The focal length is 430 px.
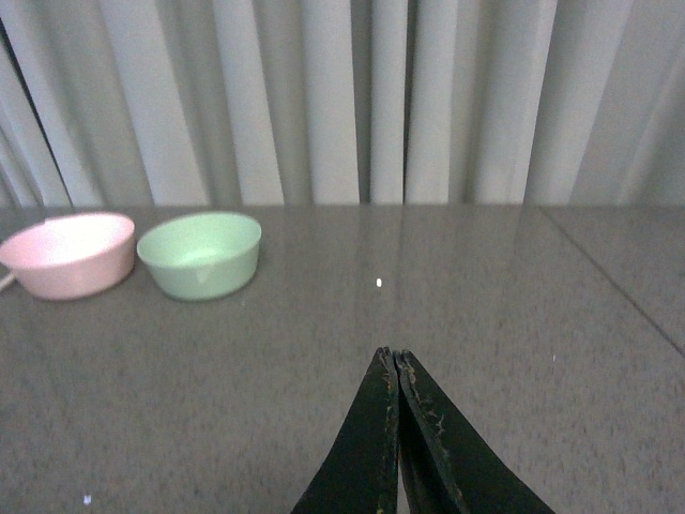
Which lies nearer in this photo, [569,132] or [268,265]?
[268,265]

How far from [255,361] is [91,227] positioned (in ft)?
0.909

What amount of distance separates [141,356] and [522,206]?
0.516m

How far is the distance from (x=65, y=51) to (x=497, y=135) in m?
0.567

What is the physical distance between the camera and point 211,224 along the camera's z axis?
47.4 centimetres

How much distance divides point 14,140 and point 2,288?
266 millimetres

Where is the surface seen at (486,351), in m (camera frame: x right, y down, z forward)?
(0.115, 0.072, 0.340)

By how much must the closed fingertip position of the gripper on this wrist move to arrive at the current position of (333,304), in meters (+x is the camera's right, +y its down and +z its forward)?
(-0.017, 0.017, 0.298)

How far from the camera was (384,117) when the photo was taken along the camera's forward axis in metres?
0.551

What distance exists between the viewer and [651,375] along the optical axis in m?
0.316

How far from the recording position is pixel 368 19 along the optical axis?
0.513 meters

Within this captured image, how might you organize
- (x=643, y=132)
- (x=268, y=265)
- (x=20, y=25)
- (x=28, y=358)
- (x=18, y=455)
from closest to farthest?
(x=18, y=455) < (x=28, y=358) < (x=268, y=265) < (x=20, y=25) < (x=643, y=132)

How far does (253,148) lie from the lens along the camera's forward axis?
1.897 ft

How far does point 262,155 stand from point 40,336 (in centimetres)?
34.1

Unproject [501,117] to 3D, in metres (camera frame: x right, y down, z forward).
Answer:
(0.204, -0.187, 0.548)

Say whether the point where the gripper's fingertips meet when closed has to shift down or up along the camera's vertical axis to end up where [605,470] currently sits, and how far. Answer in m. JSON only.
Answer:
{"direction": "down", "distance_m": 0.101}

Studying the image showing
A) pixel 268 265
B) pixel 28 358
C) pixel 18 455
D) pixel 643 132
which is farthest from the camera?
pixel 643 132

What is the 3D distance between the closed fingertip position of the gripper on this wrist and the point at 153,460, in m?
0.223

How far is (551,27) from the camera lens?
487 mm

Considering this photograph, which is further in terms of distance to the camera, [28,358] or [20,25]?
[20,25]

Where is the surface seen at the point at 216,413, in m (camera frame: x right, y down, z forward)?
(-0.086, 0.103, 0.288)

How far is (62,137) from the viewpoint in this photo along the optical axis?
22.70 inches

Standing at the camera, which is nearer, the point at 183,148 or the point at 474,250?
the point at 474,250

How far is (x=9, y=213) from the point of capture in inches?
23.65

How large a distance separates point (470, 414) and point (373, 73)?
0.423m

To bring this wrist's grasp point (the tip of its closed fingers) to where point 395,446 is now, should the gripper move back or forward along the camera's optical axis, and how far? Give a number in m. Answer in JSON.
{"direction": "back", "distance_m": 0.031}

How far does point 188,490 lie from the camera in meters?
0.242
